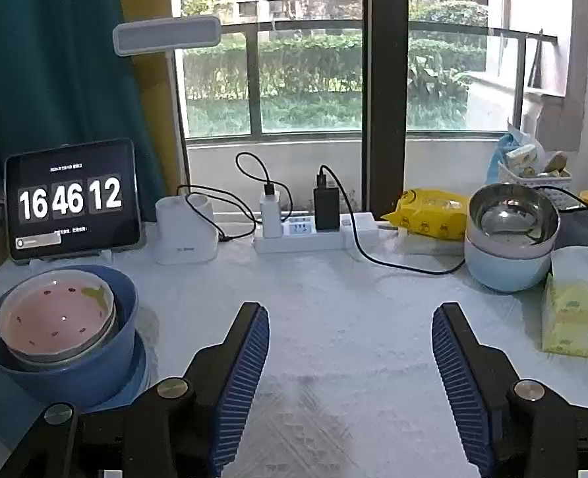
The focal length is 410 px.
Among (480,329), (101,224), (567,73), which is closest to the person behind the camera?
(480,329)

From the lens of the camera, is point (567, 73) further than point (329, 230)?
Yes

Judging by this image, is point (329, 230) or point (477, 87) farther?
point (477, 87)

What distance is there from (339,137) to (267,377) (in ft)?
6.130

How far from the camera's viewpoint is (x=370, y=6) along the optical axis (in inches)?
23.27

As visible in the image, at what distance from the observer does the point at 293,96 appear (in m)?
2.033

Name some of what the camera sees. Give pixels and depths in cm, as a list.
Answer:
- tablet (73, 200): 59.4 cm

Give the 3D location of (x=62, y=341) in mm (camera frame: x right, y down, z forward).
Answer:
(-237, 107, 355)

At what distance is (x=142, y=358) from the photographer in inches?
14.37

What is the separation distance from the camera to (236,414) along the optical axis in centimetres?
8.7

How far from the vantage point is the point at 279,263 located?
0.581 m

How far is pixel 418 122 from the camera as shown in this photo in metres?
2.159

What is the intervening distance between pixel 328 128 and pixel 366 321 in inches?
70.18

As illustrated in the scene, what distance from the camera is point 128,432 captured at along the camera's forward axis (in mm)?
69

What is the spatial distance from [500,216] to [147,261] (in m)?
0.509

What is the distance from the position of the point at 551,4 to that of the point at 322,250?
2.232 meters

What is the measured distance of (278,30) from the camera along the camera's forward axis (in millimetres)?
1867

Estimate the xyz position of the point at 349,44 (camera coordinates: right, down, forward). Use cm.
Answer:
(26.0, -97.9, 187.2)
